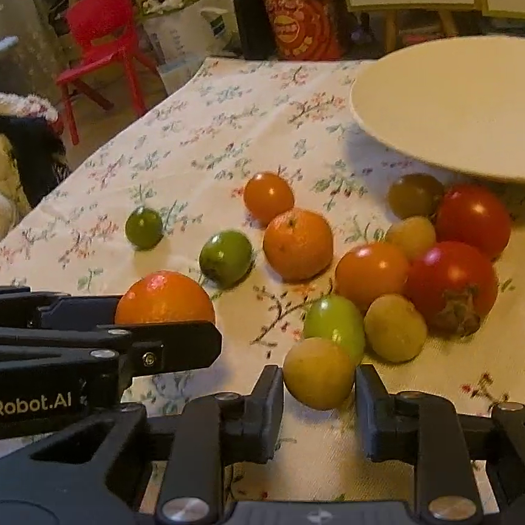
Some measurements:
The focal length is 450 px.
If a reach ended at the red tomato at pixel (451, 288) instead of the small yellow-brown fruit at pixel (320, 373), which way must the arm go to fix it, right or left? Answer: left
A crop window is centered on the red tomato at pixel (451, 288). To re-center it on the small yellow-brown fruit at pixel (320, 373), which way should it slide, left or right? Answer: left
If you guide a person facing the camera toward the white plate at pixel (507, 127) by clock directions, with 12 straight ahead, is it closer to 3 o'clock or 9 o'clock? Answer: 9 o'clock
Should someone behind the camera, looking the same way, grab the white plate at pixel (507, 127) with their left or right hand to avoid reaching across their body? Answer: right
